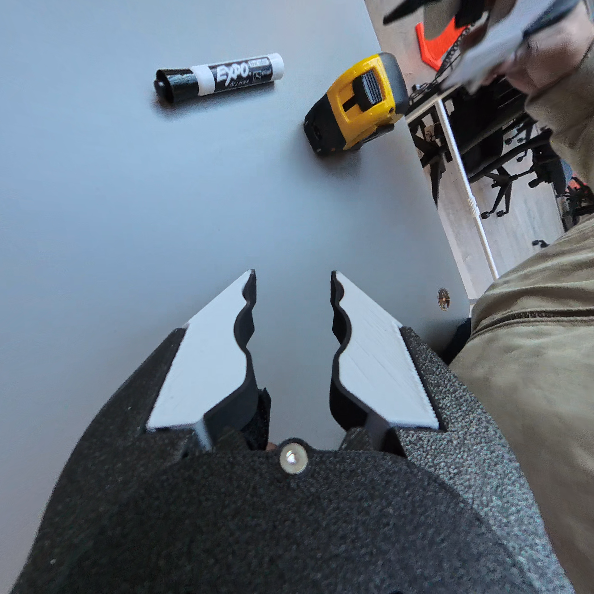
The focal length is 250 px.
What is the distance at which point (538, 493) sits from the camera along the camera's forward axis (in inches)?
7.55

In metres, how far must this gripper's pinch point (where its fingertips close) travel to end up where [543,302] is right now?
0.292

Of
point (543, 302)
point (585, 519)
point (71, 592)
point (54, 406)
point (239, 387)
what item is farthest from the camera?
point (543, 302)

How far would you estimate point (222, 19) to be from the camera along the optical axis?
0.710 feet

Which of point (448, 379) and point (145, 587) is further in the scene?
point (448, 379)

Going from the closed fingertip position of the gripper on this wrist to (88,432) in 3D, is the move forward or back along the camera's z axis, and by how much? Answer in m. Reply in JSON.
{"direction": "back", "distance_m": 0.093}

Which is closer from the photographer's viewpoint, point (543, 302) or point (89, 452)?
point (89, 452)

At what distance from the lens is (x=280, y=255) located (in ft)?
0.740

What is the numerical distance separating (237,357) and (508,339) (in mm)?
309

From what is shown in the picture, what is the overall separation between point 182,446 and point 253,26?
0.339m

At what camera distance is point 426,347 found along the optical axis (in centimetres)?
8.5

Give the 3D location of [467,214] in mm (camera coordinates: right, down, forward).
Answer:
(1525, -733, 2224)

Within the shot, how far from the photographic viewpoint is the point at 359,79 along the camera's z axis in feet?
0.670

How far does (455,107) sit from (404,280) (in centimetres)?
155.3

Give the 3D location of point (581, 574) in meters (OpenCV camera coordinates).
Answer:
(0.186, 0.182, 0.163)

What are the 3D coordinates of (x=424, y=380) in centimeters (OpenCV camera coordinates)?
(3.7, 2.4, 7.3)

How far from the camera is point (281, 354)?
21.6cm

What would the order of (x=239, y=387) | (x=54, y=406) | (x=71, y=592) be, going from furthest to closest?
(x=54, y=406), (x=239, y=387), (x=71, y=592)

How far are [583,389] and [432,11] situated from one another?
1.223ft

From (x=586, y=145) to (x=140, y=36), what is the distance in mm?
455

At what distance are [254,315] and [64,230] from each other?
5.09 inches

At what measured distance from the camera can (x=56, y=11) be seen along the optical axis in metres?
0.153

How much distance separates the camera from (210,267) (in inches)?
7.47

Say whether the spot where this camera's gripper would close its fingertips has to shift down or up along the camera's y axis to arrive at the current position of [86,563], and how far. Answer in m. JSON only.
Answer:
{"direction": "down", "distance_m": 0.056}

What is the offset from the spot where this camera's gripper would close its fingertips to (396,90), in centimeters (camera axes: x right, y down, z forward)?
(8.5, -16.2, 6.0)

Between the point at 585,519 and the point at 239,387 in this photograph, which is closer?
the point at 239,387

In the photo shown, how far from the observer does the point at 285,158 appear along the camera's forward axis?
24.0 centimetres
